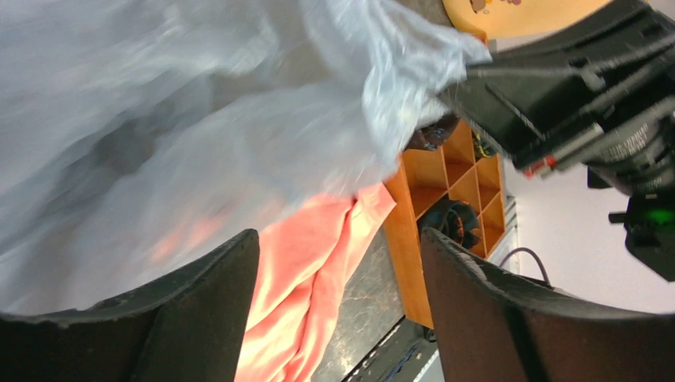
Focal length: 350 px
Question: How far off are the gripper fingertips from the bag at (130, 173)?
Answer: Around 7 inches to the bag at (130, 173).

